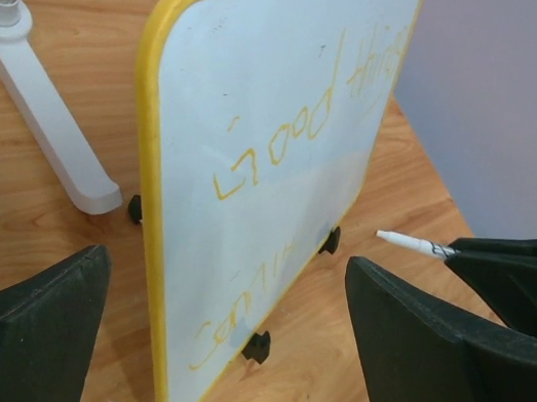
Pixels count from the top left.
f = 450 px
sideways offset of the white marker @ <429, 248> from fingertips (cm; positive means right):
+14
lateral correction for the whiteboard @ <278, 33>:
right
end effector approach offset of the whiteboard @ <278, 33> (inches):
4
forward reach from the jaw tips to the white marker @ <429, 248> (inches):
4
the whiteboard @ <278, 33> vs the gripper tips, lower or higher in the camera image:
higher
